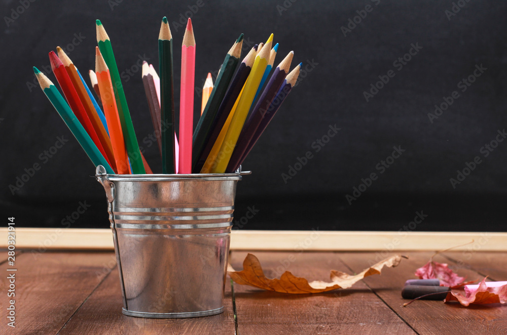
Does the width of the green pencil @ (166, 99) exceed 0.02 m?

no

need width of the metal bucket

approximately 0.08 m

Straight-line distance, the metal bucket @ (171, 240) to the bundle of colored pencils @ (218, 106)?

approximately 0.08 m

